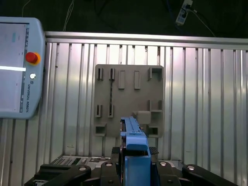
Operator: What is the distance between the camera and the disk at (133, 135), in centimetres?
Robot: 14.3 centimetres
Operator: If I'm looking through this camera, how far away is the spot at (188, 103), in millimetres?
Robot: 470 millimetres
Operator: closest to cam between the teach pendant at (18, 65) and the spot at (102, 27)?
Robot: The teach pendant at (18, 65)
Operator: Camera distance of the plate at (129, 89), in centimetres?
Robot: 46.3 centimetres
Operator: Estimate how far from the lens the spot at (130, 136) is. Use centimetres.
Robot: 14.3 centimetres
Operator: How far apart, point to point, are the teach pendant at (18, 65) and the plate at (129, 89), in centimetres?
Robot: 33.3 centimetres
